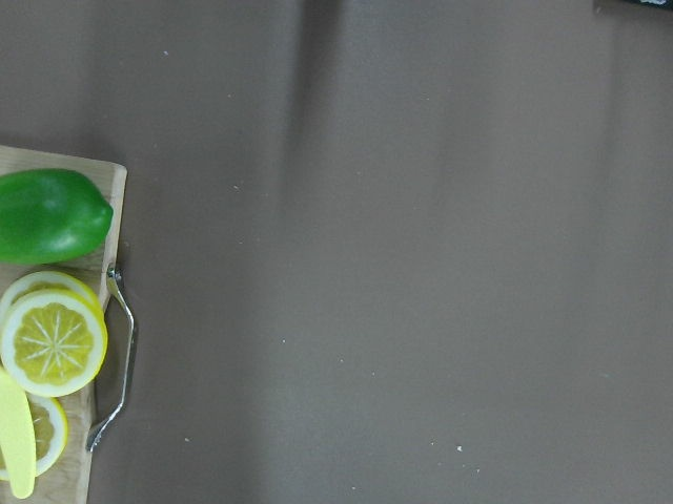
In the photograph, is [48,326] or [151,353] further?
[151,353]

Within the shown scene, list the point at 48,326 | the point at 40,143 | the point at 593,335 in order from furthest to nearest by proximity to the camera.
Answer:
the point at 593,335, the point at 40,143, the point at 48,326

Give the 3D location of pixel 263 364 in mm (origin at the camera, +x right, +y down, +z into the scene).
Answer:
(-48, 73, 311)

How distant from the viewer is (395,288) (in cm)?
31.4

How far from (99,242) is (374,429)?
20.3 cm

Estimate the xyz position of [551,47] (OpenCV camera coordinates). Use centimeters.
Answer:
(13.7, -13.1, 31.2)

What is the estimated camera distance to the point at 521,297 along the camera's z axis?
0.318 m

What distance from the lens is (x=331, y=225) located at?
0.310m

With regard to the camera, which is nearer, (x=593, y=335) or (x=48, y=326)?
(x=48, y=326)

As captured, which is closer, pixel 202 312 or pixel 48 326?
pixel 48 326

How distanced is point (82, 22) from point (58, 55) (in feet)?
0.082

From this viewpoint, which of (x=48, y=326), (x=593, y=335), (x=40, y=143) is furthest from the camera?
(x=593, y=335)

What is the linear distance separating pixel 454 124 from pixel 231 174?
145mm

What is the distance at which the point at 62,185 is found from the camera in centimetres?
24.8

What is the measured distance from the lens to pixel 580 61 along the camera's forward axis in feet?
1.029

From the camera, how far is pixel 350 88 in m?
0.306

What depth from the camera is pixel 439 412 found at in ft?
1.046

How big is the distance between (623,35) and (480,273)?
0.181 m

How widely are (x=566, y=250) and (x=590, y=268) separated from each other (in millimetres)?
21

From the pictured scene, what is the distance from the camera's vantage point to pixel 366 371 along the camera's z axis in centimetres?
31.5

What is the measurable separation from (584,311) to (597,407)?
0.066 metres

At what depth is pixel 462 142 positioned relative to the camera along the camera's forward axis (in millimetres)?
312

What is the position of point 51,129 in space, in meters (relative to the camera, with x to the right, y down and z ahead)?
(-0.177, -0.074, 0.299)
